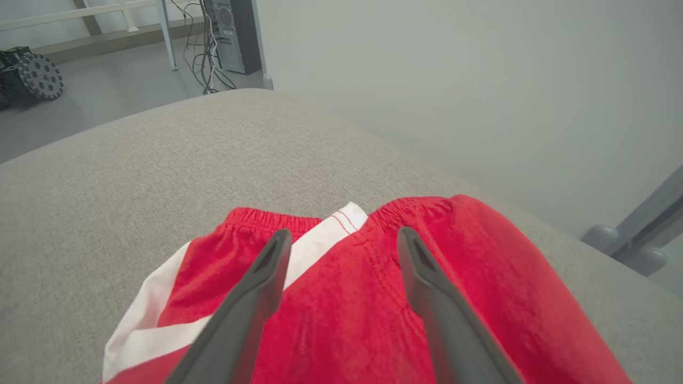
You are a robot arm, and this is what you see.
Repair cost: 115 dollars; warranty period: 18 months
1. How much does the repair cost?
115 dollars
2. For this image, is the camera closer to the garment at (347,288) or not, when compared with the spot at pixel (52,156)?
yep
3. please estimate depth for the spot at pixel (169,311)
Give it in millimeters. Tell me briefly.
About 146mm from the camera.
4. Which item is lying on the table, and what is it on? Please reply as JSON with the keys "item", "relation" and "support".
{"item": "red and white garment", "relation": "on", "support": "grey table"}
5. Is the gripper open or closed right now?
The gripper is open.
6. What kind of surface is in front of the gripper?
A plain grey tabletop
